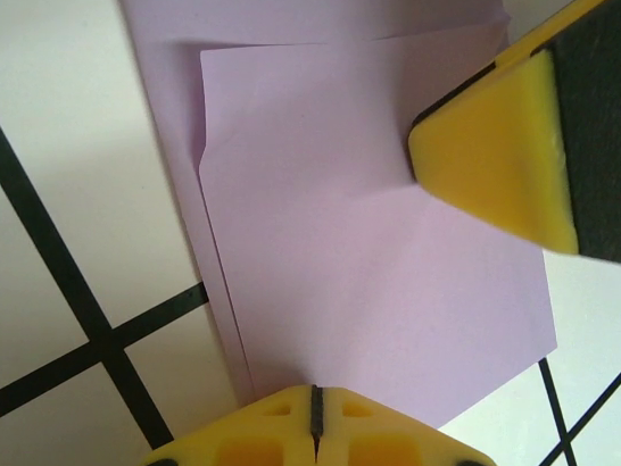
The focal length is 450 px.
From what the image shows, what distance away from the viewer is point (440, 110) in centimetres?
9.3

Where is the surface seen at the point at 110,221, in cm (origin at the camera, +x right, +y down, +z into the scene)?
(-3.4, -0.2, 7.6)

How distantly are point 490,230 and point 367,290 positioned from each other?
43 millimetres

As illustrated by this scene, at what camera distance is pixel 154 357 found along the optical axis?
7.9cm

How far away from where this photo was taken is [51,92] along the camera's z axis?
7.1 centimetres

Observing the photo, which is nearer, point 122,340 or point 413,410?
point 122,340

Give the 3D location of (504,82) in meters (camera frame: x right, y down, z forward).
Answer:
(0.032, -0.025, 0.074)

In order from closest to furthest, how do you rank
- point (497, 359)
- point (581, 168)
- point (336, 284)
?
1. point (581, 168)
2. point (336, 284)
3. point (497, 359)

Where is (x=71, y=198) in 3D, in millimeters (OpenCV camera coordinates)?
(-39, -6, 73)

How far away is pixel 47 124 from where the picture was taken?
0.233 ft

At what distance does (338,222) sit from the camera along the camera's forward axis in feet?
0.321

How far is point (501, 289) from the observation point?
0.124 meters

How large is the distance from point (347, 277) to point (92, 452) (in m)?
0.058

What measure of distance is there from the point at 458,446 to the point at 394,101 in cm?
7.3

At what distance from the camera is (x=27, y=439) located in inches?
2.75

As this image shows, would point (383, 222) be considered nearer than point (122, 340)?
No

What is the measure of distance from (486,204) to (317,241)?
0.035 meters

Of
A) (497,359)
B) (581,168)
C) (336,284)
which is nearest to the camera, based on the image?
(581,168)

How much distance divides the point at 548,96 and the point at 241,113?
0.173ft

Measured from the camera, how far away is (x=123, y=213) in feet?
0.251

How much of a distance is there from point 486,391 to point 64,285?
107mm

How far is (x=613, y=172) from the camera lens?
69mm

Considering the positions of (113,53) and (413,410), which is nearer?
(113,53)
